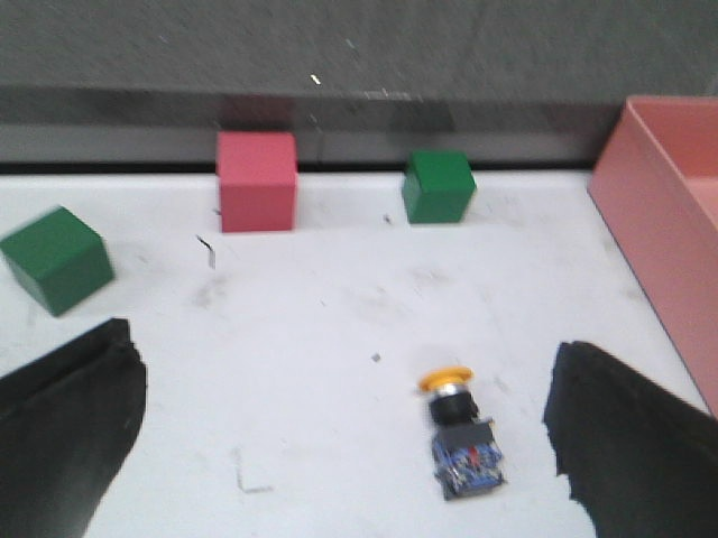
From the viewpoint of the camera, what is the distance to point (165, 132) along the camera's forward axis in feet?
1.48

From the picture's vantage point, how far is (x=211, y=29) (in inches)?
18.68

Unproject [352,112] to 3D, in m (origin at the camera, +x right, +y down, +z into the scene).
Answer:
(-0.006, -0.109, 0.456)

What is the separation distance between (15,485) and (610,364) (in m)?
0.08

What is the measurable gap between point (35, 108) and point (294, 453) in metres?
0.32

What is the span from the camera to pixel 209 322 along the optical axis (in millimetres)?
400

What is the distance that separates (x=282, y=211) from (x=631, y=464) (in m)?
0.38

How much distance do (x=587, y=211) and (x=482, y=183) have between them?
0.10 metres

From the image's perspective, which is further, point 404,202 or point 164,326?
point 404,202

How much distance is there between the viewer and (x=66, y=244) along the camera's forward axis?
1.205 feet

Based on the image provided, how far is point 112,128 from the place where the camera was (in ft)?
1.45

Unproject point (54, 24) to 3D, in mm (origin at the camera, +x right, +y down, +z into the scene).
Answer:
(-247, -178, 449)

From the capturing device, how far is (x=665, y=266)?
438mm

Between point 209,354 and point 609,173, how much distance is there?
382 millimetres

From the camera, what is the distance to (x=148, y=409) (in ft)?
1.16

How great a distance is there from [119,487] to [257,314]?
139mm

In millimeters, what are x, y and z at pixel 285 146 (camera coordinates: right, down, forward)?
(-60, -79, 442)

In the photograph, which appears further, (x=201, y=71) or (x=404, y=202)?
(x=404, y=202)

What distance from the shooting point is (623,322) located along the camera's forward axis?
17.60 inches

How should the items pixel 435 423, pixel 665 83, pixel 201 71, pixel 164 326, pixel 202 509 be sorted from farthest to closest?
pixel 665 83 > pixel 201 71 > pixel 164 326 > pixel 435 423 > pixel 202 509

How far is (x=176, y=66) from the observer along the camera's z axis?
434 millimetres

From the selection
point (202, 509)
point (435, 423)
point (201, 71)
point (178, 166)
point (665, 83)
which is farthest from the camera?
point (665, 83)

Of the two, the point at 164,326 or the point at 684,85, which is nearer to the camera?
the point at 164,326
